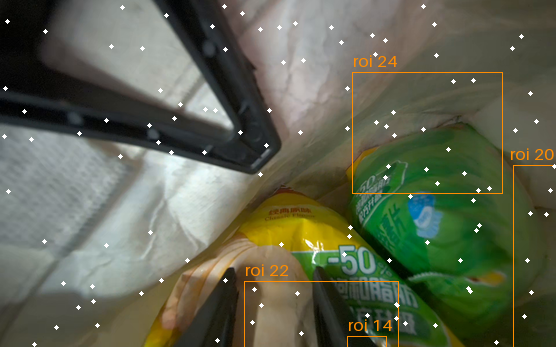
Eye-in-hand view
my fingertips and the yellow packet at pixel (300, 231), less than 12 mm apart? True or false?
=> False.
